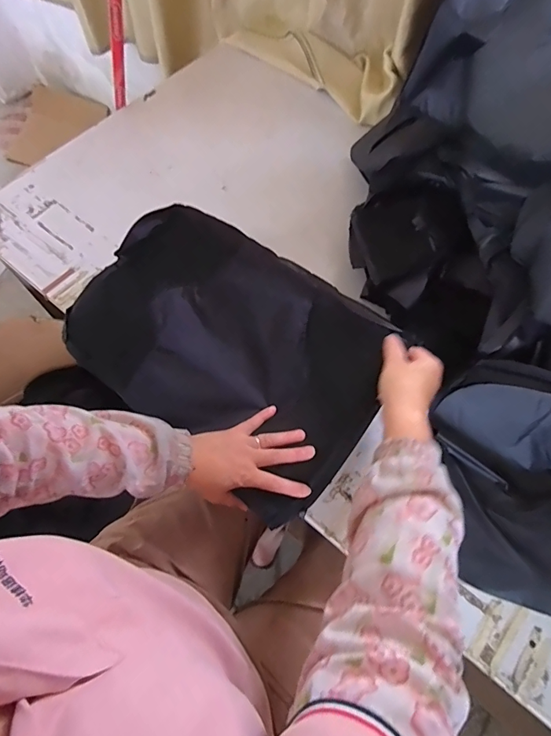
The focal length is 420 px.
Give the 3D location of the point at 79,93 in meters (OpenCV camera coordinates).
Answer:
(-0.869, -1.218, 1.866)

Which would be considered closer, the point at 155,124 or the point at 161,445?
the point at 161,445

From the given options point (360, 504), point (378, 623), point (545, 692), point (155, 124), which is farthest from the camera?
point (155, 124)

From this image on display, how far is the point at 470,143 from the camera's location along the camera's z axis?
1.787 ft

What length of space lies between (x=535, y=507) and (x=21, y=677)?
0.56 m

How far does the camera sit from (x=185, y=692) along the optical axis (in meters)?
0.27

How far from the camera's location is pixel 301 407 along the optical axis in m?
0.57

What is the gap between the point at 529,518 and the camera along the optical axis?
53.4cm

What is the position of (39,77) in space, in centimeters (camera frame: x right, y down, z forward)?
(-112.7, -138.4, 201.0)

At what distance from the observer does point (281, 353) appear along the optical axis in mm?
580

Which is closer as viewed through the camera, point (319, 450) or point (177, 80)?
point (319, 450)

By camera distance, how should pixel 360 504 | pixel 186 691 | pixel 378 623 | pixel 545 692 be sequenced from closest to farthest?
pixel 186 691 → pixel 378 623 → pixel 360 504 → pixel 545 692

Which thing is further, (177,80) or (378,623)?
(177,80)

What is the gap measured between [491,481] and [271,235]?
0.51 m

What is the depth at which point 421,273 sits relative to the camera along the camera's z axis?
59.2cm

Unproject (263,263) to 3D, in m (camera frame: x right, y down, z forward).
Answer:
(-0.016, -0.144, 0.585)

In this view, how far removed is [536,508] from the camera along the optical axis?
0.54 meters

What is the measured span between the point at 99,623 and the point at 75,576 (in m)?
0.04

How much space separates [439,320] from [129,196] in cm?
58.9

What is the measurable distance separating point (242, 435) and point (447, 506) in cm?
25.6

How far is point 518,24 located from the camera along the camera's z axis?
474mm

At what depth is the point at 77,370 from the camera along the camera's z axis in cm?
104.8

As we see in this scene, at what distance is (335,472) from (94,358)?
0.36 metres
